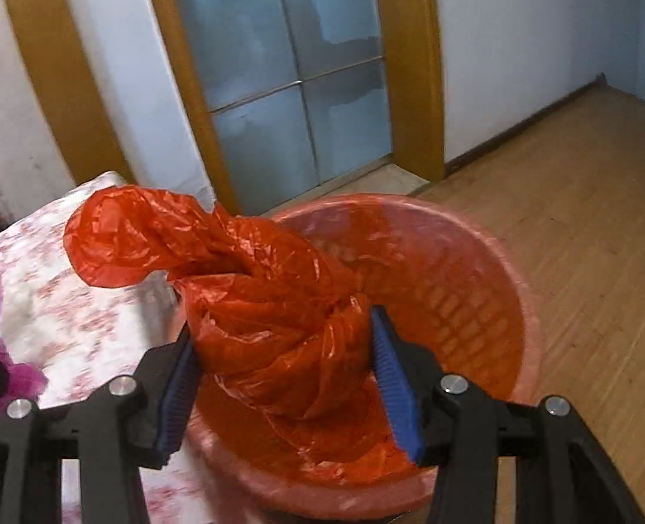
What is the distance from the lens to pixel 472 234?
295 millimetres

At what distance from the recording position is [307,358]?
10.1cm

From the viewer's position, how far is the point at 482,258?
0.290 m

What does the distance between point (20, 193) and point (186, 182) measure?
19.57 inches

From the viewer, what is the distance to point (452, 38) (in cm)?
127.5

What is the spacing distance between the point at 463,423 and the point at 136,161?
40.15 inches

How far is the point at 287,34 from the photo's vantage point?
119.4 centimetres

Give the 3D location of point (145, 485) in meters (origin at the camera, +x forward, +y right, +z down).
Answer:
(0.167, -0.097, 0.134)

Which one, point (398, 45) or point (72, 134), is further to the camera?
point (398, 45)

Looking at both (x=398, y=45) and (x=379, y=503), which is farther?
(x=398, y=45)

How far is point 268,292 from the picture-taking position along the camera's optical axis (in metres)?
0.100

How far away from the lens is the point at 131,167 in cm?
88.4

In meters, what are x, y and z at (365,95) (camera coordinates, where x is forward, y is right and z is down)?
(1.536, 0.206, -0.747)

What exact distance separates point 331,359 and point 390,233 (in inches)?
10.62

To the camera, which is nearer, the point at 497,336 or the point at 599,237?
the point at 497,336

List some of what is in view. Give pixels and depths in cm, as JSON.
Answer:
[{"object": "red bag", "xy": [274, 307], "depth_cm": 10.0}, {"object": "orange basket", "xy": [483, 313], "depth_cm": 30.2}]

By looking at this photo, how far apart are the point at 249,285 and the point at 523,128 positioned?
2373 millimetres

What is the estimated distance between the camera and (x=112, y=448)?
0.054m
